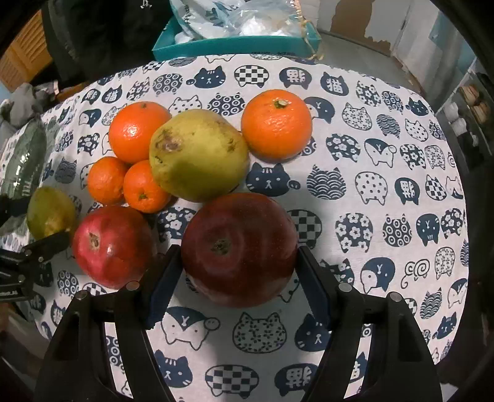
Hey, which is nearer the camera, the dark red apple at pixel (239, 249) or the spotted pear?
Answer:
dark red apple
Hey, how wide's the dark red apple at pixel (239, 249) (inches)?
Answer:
2.5
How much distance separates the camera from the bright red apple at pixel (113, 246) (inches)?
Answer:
3.9
